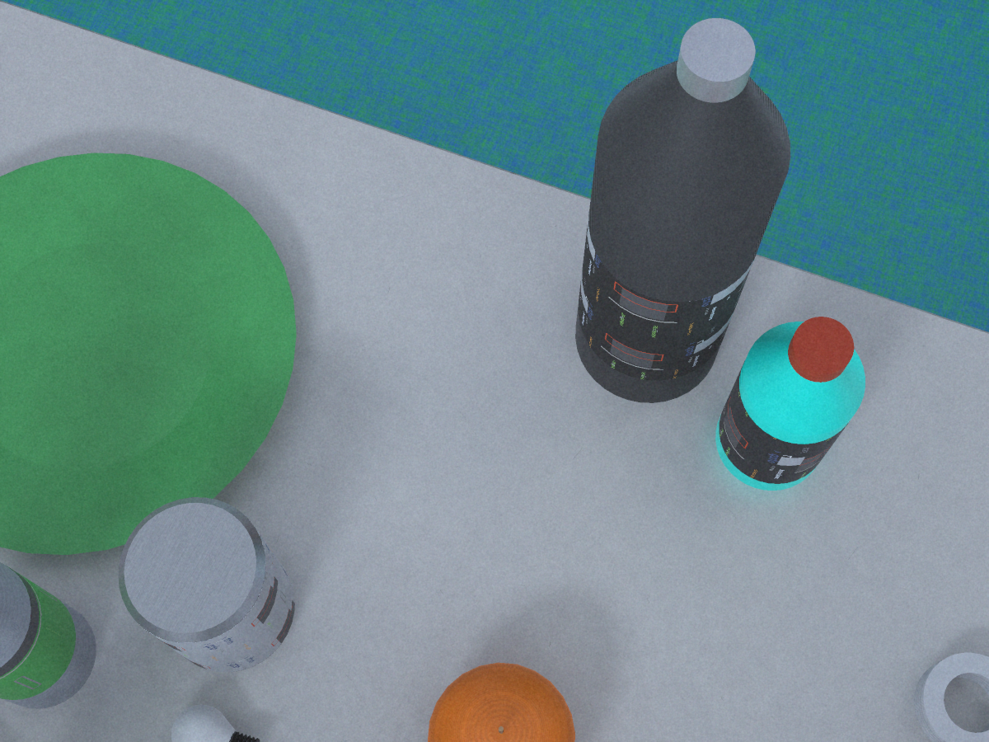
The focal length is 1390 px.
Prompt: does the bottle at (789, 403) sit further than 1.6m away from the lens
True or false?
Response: false

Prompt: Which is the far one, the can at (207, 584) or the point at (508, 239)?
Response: the point at (508, 239)

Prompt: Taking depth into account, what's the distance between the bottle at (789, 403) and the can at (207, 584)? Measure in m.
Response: 0.307m

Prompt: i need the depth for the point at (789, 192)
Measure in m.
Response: 1.594m

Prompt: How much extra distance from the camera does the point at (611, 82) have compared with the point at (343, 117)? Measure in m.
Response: 0.737m

